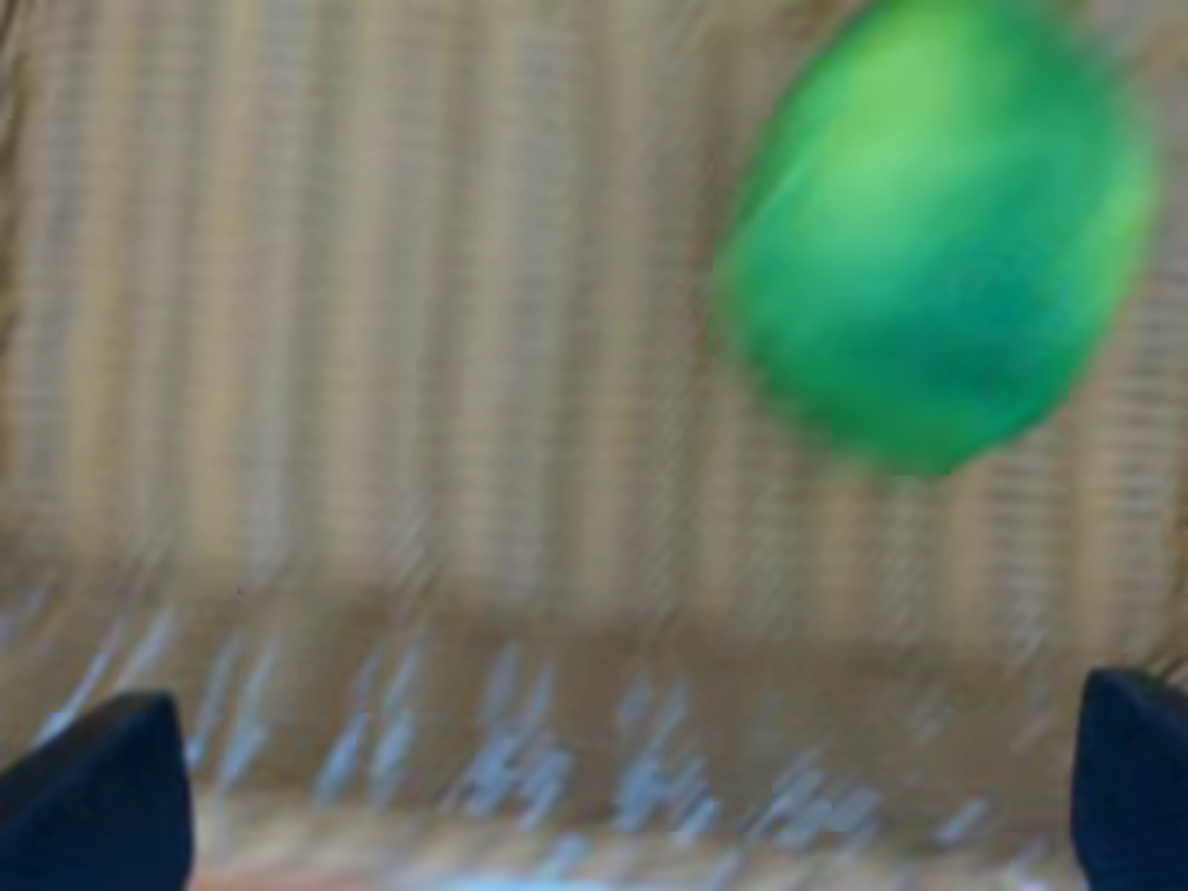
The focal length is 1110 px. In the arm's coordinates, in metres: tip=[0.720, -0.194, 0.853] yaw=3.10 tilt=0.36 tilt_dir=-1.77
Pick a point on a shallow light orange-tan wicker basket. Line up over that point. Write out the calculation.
Shallow light orange-tan wicker basket: pixel (390, 464)
Going straight down, the gripper lands at: (579, 577)
Gap right in the picture: about -0.040 m
Gap up in the picture: about 0.024 m
Picture right, in the arm's axes = (cos(yaw), sin(yaw)) = (cos(3.10), sin(3.10)) = (-0.999, 0.042)
Picture up, in the arm's axes = (-sin(yaw), cos(yaw)) = (-0.042, -0.999)
Move = gap right * picture right + gap up * picture up = -0.040 * (-0.999, 0.042) + 0.024 * (-0.042, -0.999) = (0.039, -0.026) m
Target = tip + move = (0.720, -0.194) + (0.039, -0.026) = (0.759, -0.220) m
Length of the move = sqrt(0.039^2 + (-0.026)^2) = 0.047 m
Lined up before moving (within 0.02 m)? 0.047 >= 0.02, so no
